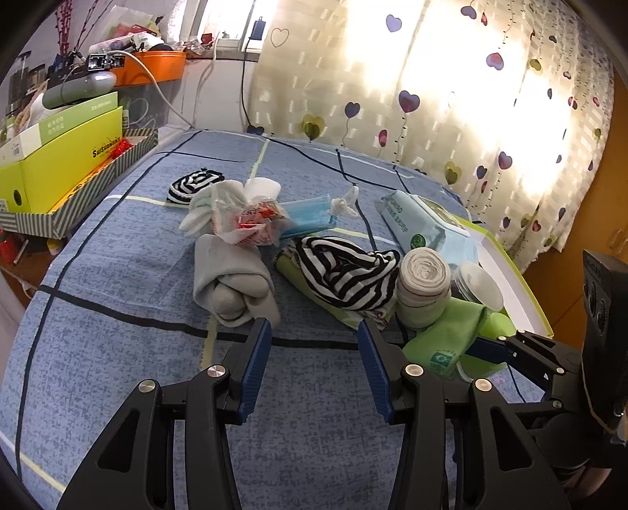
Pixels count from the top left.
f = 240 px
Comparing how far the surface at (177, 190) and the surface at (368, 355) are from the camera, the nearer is the surface at (368, 355).
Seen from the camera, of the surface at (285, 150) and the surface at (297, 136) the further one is the surface at (297, 136).
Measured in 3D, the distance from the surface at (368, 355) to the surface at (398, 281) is 10.1 cm.
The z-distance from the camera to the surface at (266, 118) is 51.7 cm.
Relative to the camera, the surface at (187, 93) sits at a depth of 47.3 cm.
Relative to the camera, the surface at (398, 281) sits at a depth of 18.3 cm.
